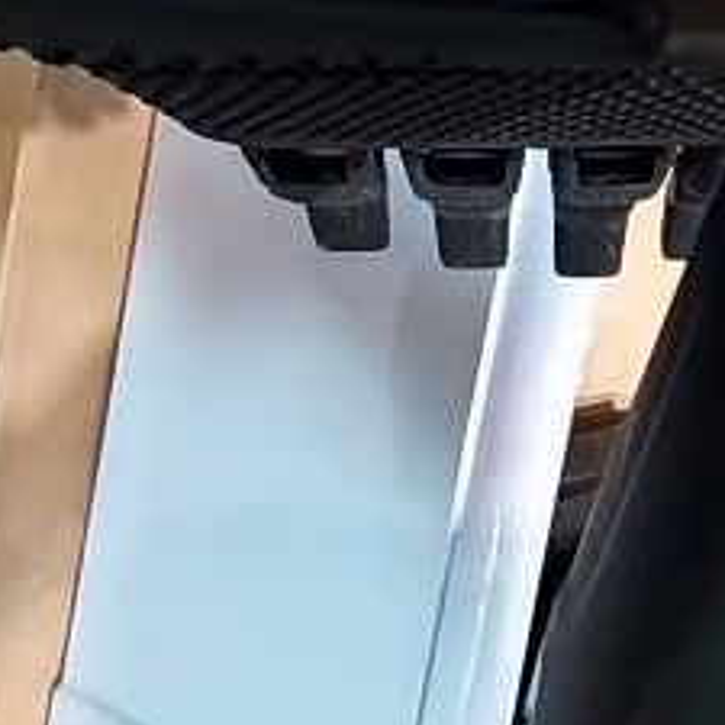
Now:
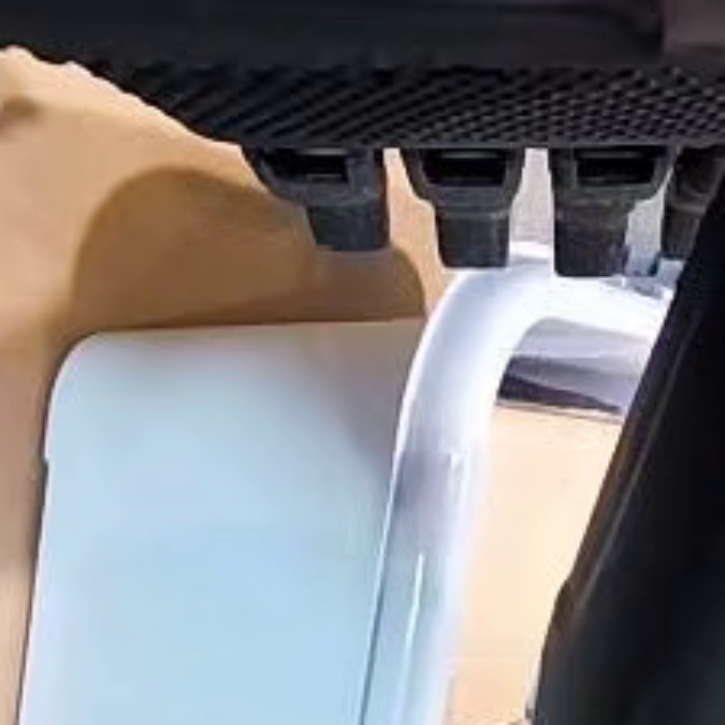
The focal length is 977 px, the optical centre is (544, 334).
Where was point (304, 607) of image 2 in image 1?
[376, 577]
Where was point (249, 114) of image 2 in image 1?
on the gripper
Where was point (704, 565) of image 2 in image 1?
on the gripper
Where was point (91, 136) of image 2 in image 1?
hidden
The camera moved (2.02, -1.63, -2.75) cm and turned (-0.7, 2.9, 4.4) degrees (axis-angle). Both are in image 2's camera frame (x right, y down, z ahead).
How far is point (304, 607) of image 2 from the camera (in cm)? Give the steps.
Match in image 1: (376, 577)
Lens distortion: small
Without the rotation = (376, 577) rotated by (0.7, -2.9, -4.4) degrees = (344, 581)
Disparity in x = 344 - 304 = 40 px
Pixels from centre = 344 - 544 = -200 px
Depth = (focal length * move right - pixels from centre * move ahead) / disparity = (977 * 2.02 - (-200) * (-2.75)) / 40 = (1973.54 - 550) / 40 = 1423.54 / 40 = 35.6 cm
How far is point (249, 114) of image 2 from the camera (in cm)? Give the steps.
Match in image 1: it moves with the camera, so can't triangulate
Depth by eye ≈ 9.3 cm
